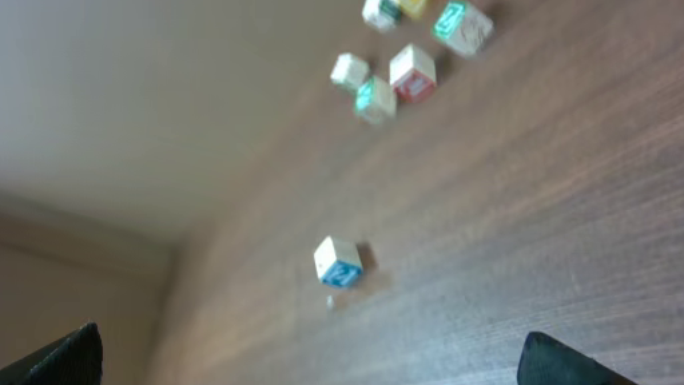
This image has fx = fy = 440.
Right now, the green-and-white cube located at <462, 28> is 32 cm from the gripper tips.
The lateral correction needed for the baseball cube located at <337, 255> is to the right.
The remaining forward travel before the fingers are even with the baseball cube located at <337, 255> is 25 cm.
